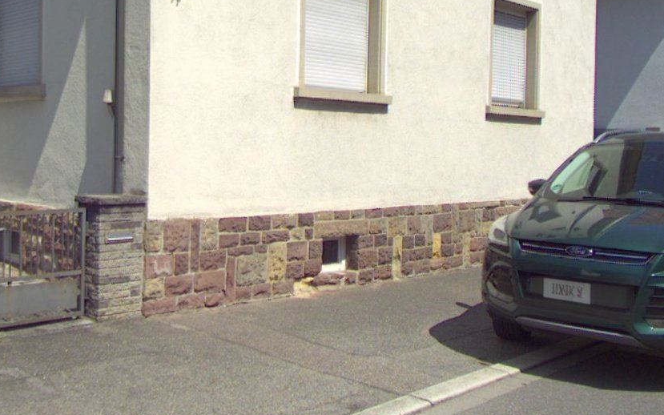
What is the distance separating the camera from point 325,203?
8101mm

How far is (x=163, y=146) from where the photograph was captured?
644 cm

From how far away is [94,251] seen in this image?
6.08 meters

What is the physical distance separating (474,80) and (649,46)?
303 inches

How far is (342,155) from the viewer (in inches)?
325

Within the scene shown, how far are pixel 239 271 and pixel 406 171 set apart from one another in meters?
2.74

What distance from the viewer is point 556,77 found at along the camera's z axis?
11.8 m

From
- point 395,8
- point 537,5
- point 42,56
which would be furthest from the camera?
point 537,5

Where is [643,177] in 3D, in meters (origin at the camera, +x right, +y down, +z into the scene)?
(3.03, -0.31, 8.61)

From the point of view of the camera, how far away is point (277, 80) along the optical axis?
294 inches

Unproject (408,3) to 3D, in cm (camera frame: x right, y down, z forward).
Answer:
(83, -217, 896)

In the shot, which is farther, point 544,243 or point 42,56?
point 42,56

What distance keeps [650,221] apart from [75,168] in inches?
183

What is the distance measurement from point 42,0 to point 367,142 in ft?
11.9

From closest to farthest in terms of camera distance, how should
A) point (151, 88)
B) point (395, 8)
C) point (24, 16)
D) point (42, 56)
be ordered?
1. point (151, 88)
2. point (42, 56)
3. point (24, 16)
4. point (395, 8)

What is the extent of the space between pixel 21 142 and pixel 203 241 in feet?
7.98

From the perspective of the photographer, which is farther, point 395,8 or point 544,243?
point 395,8

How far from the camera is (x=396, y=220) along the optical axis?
9.00m

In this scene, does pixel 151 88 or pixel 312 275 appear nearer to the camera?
pixel 151 88

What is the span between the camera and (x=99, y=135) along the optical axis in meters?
6.80

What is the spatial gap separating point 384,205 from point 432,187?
98 cm

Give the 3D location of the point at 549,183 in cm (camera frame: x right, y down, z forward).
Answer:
(177, -21, 707)

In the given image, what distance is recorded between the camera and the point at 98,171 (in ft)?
22.4
